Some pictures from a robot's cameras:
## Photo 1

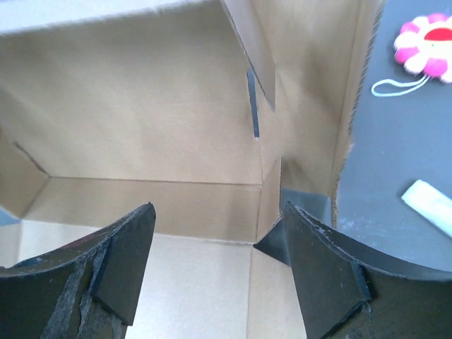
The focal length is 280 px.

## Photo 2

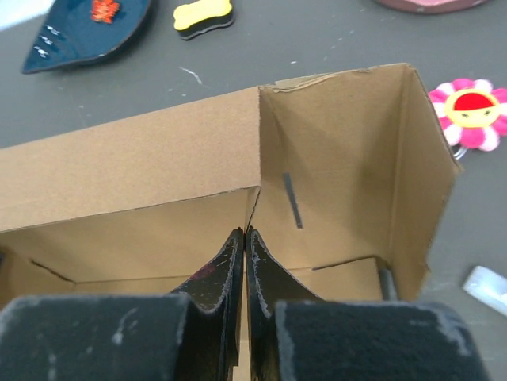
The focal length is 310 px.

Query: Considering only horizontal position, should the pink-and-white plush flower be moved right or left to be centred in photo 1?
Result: left
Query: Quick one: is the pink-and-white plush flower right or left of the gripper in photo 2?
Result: right
